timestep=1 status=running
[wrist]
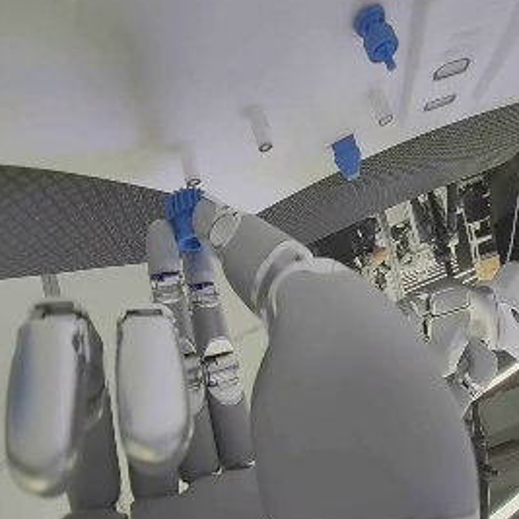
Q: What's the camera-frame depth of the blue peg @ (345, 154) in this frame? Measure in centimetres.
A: 19.6 cm
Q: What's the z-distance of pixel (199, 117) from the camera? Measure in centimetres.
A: 12.9 cm
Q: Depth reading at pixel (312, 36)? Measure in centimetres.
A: 10.0 cm
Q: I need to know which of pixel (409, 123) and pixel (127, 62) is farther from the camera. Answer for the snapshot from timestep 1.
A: Pixel (409, 123)
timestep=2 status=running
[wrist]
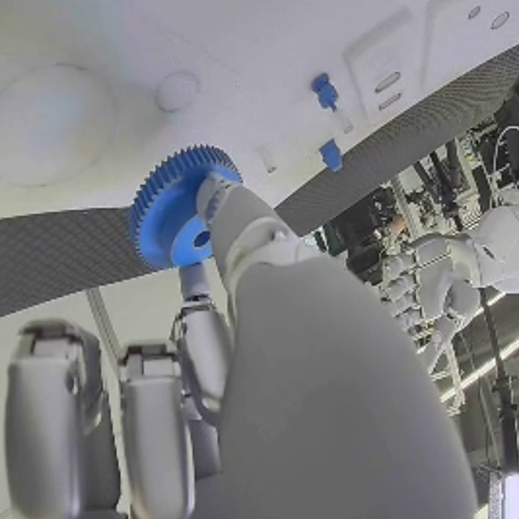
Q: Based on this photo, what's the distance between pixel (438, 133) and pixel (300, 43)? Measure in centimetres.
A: 46.9 cm
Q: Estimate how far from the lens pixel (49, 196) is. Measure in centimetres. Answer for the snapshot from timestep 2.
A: 12.9 cm
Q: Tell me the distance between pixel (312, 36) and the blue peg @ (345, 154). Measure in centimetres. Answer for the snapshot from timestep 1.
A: 10.6 cm
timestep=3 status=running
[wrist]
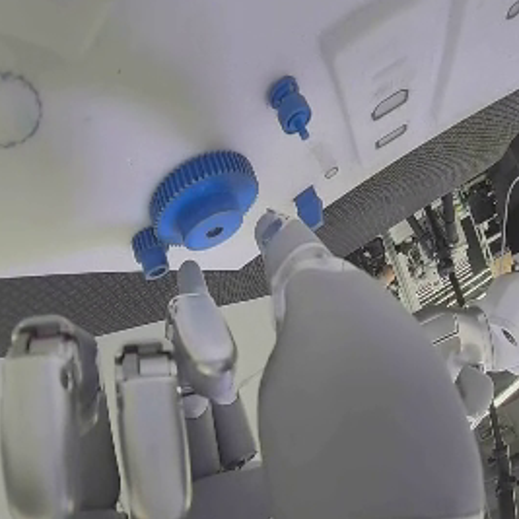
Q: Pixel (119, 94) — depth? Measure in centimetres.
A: 7.7 cm
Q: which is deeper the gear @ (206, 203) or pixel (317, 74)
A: The gear @ (206, 203)
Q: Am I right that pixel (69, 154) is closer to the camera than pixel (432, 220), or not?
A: Yes
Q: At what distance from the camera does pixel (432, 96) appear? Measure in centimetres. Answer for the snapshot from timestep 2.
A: 28.0 cm
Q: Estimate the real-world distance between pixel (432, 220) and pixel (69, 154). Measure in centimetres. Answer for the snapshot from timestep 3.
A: 82.1 cm
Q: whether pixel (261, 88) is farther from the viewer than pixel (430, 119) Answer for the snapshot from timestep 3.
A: No
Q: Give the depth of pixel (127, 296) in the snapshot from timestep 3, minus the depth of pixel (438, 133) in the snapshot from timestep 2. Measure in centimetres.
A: -21.2 cm
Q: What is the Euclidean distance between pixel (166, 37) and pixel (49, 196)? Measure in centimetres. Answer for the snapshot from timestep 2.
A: 10.1 cm
